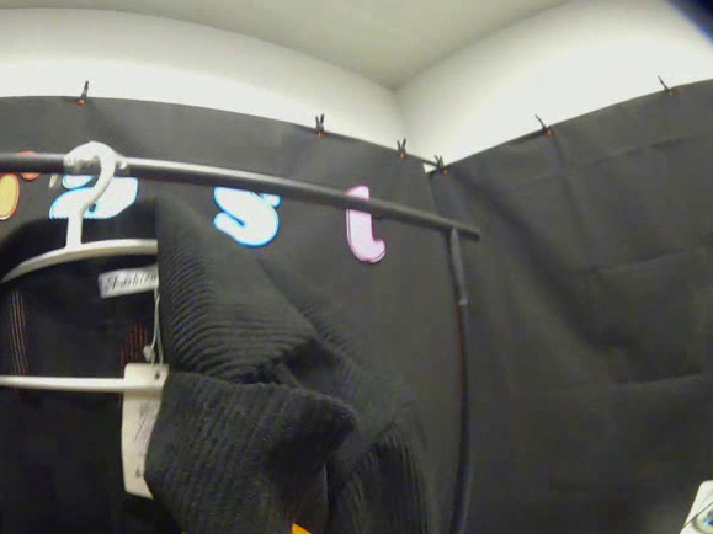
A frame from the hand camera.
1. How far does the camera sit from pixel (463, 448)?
approx. 0.440 metres
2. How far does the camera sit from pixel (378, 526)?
approx. 0.167 metres
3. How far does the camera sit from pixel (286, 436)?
approx. 0.105 metres
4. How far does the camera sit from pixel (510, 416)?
approx. 1.340 metres
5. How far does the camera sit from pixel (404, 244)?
approx. 1.571 metres
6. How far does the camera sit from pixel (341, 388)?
approx. 0.197 metres
